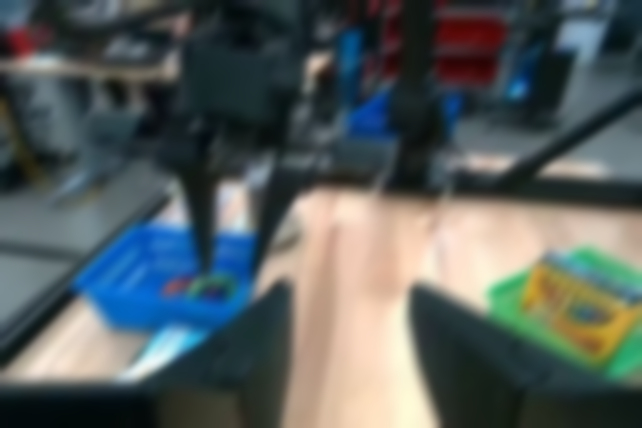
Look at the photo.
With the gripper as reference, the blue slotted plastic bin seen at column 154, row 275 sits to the left.
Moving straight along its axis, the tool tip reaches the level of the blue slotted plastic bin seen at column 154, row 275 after 0.322 m.
